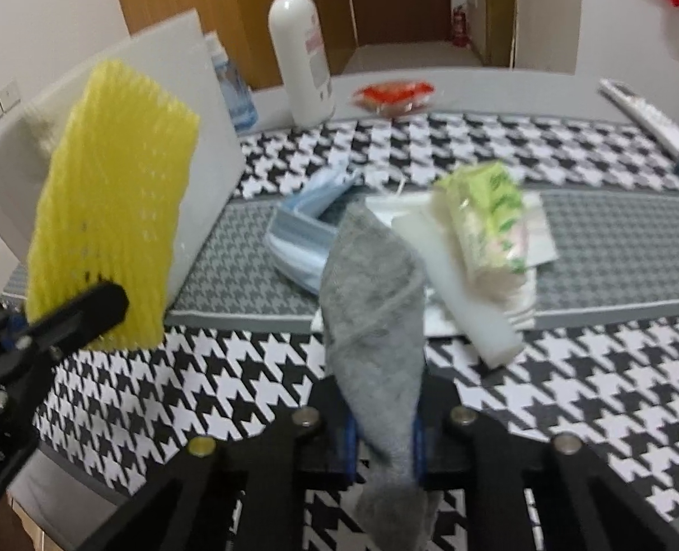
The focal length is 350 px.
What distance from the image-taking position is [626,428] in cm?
10.7

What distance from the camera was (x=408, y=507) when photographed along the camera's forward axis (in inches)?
3.04

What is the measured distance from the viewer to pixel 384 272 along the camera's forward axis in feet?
0.30

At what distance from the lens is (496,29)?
1.89m

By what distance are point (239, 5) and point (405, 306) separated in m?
1.46

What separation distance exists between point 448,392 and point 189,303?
0.18 m

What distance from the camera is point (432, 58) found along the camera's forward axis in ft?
8.37

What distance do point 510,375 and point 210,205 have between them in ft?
0.78

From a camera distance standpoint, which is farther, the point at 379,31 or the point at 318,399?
the point at 379,31

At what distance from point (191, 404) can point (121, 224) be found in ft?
0.35

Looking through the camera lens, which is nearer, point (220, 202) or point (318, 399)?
point (318, 399)

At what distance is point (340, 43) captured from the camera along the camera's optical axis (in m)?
2.50

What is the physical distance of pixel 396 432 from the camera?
77 millimetres

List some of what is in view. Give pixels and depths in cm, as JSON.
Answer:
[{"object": "red packet", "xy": [394, 97], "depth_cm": 30.6}, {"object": "green tissue pack", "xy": [489, 212], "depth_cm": 15.7}, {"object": "grey sock", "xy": [377, 296], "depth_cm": 8.9}, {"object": "white foam strip", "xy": [461, 296], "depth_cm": 15.8}, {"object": "sleeve", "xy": [108, 201], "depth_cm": 10.3}]

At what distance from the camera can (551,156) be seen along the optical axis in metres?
0.24

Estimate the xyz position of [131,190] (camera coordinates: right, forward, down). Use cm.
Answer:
(-7.9, 11.0, -3.1)

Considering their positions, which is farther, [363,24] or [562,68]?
[363,24]

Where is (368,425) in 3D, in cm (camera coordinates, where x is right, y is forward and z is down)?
(0.6, 7.8, 3.7)
